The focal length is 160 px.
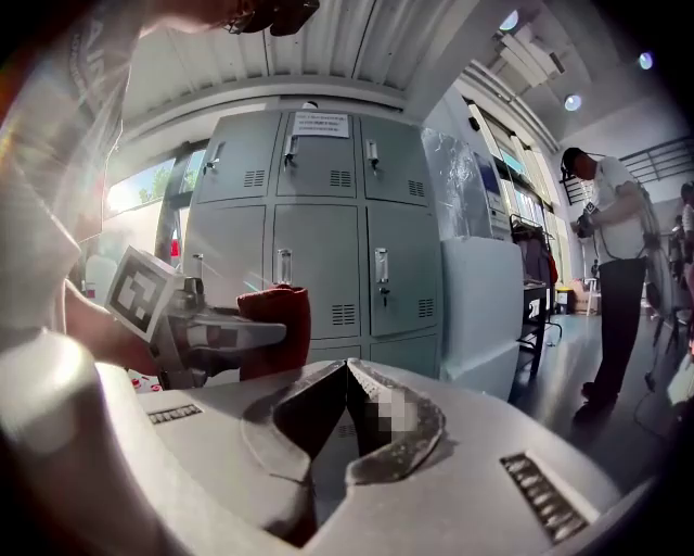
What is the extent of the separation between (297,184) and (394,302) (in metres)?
0.50

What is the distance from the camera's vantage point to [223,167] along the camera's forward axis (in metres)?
0.43

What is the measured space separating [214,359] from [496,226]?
81.09 inches

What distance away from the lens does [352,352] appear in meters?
0.49

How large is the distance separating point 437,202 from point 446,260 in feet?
0.89

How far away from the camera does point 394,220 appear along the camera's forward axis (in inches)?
20.97

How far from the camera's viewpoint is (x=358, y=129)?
1.731 ft

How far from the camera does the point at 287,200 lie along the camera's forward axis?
0.47 meters

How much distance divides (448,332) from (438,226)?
16.40 inches

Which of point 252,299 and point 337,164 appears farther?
point 337,164

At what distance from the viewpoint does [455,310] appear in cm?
55.1

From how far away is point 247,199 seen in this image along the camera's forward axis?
448 mm

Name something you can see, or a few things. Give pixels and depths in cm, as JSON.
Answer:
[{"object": "white cabinet", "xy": [477, 316], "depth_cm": 53.1}, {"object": "cloth", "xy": [296, 325], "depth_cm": 18.7}, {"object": "lockers", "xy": [324, 239], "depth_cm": 49.0}]

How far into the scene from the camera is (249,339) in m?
0.15

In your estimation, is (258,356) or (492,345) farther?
(492,345)

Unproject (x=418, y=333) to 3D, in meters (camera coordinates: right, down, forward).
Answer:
(0.246, 0.196, 0.537)

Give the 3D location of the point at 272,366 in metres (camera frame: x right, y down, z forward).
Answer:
(-0.087, 0.102, 0.166)

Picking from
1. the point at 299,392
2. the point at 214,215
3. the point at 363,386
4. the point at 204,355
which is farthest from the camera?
the point at 214,215
